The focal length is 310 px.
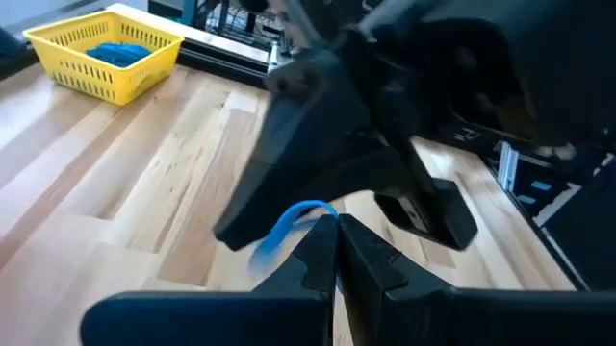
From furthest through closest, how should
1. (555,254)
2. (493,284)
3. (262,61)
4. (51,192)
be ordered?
(262,61), (555,254), (493,284), (51,192)

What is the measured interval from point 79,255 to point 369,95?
0.791ft

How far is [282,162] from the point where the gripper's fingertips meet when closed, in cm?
3.4

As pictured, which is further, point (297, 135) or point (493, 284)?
point (493, 284)

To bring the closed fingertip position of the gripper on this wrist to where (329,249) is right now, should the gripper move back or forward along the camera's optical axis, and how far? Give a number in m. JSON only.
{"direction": "back", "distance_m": 0.032}

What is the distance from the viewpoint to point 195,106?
432 millimetres

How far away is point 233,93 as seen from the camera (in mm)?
493

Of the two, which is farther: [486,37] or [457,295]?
[486,37]

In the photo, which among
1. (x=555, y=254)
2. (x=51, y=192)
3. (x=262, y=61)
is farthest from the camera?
(x=262, y=61)

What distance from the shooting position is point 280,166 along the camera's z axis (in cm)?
12.1

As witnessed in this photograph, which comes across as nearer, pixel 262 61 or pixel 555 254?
pixel 555 254

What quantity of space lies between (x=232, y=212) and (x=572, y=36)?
12.3cm

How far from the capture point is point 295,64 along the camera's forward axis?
0.120 m

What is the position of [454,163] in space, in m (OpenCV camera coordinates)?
(0.260, -0.021, 0.559)

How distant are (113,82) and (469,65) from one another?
0.377 meters

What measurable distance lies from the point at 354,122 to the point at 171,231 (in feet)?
0.714

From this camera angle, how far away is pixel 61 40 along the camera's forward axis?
37.3 centimetres

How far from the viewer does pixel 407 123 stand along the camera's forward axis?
0.443ft

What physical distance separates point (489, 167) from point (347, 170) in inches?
22.52

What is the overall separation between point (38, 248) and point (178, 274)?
10.0cm

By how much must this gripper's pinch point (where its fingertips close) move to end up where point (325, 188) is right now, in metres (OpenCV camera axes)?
(-0.003, -0.014, 0.021)

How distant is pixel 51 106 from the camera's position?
1.114ft

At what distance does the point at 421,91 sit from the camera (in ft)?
0.425

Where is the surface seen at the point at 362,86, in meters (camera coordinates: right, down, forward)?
(0.021, -0.036, 0.126)

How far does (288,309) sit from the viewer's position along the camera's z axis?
0.115 ft

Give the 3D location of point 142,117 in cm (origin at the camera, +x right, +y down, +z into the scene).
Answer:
(-20.3, -7.0, 37.7)

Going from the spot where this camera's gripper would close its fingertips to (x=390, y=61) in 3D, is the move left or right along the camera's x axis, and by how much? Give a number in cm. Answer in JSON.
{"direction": "right", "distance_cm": 2.2}
